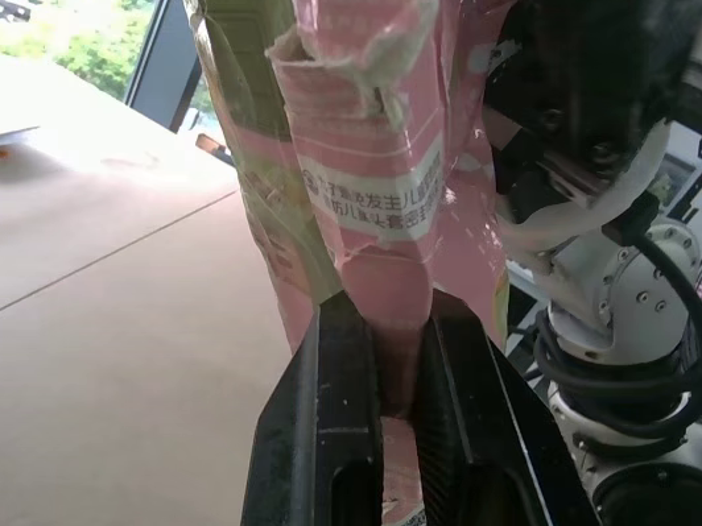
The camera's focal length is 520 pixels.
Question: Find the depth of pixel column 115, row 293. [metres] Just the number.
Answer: 0.389

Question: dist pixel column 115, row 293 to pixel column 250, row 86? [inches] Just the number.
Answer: 13.8

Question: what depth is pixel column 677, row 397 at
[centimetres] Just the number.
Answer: 23.6

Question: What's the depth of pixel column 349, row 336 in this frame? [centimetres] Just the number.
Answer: 6.9

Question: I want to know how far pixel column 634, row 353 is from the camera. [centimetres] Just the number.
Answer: 22.8

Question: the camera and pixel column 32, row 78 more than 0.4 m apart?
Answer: Yep.

